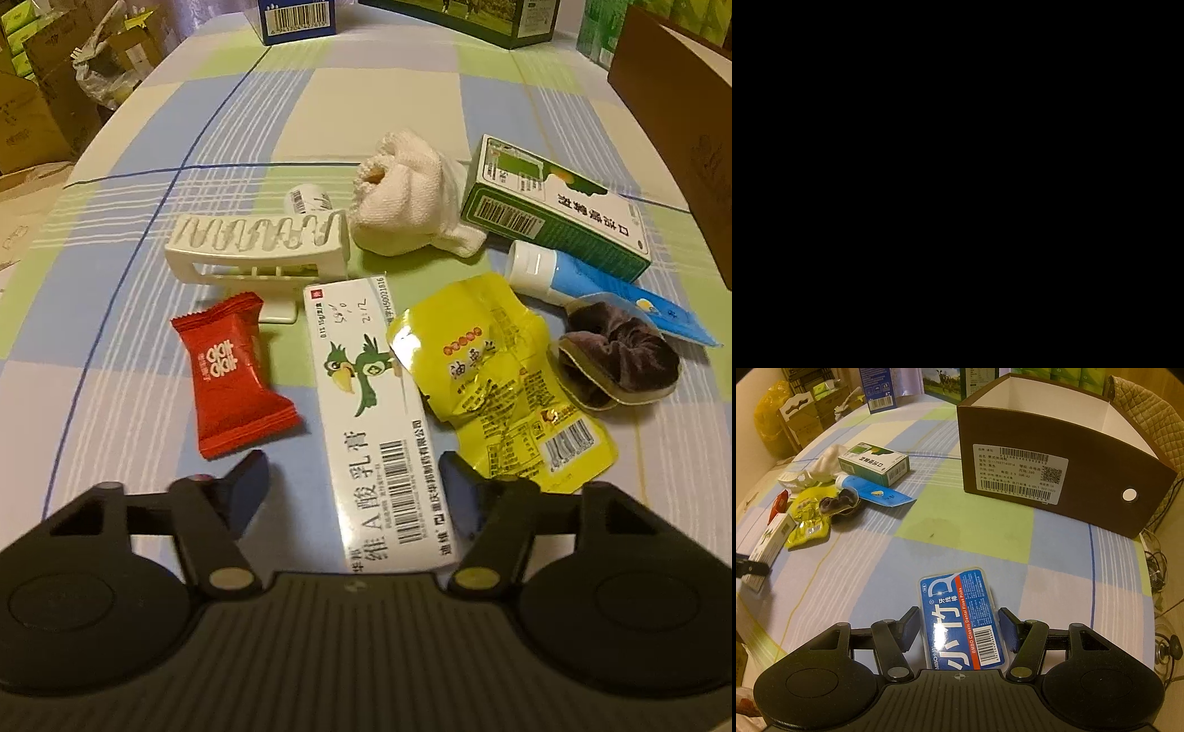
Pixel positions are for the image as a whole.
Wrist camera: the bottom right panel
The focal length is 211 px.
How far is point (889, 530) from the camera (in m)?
0.234
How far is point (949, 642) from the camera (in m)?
0.120
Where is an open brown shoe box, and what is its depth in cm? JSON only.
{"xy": [1057, 460], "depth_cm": 17.6}
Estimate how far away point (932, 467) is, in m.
0.300
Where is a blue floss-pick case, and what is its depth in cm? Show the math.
Location: (960, 616)
Opposite edges: (923, 628), (995, 617)
Size in pixels = √((995 − 923)² + (628 − 617)²) = 73 px
True size ≈ 4.6 cm
Distance from the camera = focal length × true size / size in pixels = 211 × 4.6 / 73 = 13.3 cm
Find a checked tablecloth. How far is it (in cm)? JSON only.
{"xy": [974, 525], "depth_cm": 23.2}
